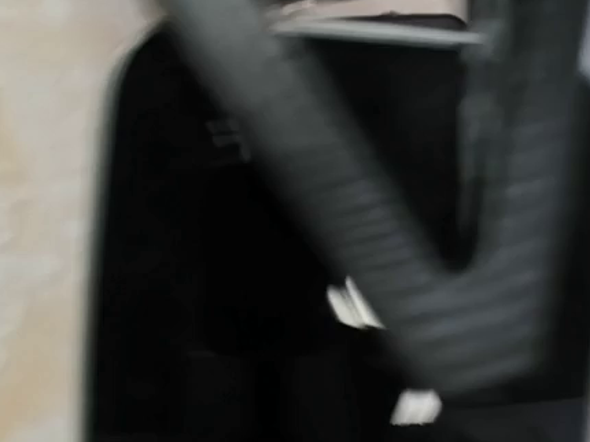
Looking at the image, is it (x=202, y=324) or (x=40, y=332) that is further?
(x=40, y=332)

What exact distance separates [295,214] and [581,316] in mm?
40

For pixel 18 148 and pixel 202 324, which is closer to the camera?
pixel 202 324

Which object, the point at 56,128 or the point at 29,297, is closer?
the point at 29,297

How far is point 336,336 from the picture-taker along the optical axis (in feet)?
0.273

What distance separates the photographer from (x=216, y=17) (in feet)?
0.229

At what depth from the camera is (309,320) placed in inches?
3.37

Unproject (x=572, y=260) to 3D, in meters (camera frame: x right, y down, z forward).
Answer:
(0.035, 0.005, 0.084)

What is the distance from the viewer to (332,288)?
0.081 m

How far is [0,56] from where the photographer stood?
0.255m

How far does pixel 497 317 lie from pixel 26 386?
0.172 meters

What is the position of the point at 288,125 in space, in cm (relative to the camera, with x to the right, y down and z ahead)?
(-0.1, -1.0, 7.3)

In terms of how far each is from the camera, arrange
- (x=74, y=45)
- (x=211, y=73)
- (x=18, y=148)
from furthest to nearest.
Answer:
(x=74, y=45) → (x=18, y=148) → (x=211, y=73)

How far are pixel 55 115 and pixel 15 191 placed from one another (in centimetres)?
3.7

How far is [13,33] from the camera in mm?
263

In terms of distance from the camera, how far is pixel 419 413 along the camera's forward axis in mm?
81

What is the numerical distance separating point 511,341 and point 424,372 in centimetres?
1.1

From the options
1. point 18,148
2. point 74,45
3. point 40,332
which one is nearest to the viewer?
point 40,332

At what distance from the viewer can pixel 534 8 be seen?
0.072 m

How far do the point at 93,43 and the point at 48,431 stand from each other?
0.158 m

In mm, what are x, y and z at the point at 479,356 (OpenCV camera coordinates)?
(21, 16, 79)

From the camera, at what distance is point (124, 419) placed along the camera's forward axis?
0.084 meters
